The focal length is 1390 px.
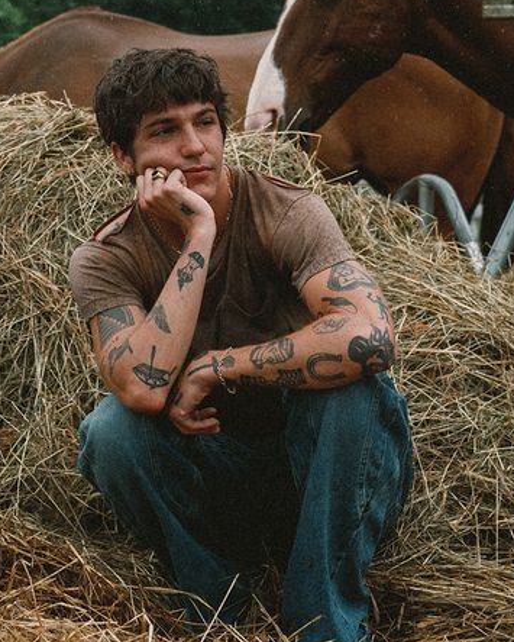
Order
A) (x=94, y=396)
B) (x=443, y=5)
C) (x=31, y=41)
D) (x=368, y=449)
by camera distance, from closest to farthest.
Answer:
(x=368, y=449), (x=94, y=396), (x=443, y=5), (x=31, y=41)

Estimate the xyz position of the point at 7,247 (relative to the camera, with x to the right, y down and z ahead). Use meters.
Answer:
(-0.74, -0.22, 4.12)

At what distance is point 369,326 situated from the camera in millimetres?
2812

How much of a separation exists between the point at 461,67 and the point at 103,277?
310cm

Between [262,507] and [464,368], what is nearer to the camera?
[262,507]

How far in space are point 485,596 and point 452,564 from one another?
8.1 inches

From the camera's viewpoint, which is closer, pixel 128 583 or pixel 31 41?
pixel 128 583

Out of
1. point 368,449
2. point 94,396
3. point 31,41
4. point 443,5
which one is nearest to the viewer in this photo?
point 368,449

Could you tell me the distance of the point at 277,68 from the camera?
5938 mm

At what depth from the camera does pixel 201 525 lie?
3074 millimetres

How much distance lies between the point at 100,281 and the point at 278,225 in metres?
0.40

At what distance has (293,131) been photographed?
551 centimetres

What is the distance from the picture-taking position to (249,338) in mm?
3050

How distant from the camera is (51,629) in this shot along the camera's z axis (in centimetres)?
279

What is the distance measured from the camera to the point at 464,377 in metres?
3.94

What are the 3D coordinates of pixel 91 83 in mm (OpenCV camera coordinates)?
(-974, -1399, 8100)

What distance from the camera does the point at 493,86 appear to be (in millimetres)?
5618

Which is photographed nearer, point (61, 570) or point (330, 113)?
point (61, 570)

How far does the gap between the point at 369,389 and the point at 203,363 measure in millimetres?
346

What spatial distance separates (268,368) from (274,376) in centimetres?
2

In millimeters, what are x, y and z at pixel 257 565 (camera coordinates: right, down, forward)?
(-1, 559, 3251)

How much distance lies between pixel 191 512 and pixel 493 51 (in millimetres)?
3100

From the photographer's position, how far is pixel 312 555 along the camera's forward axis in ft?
9.42
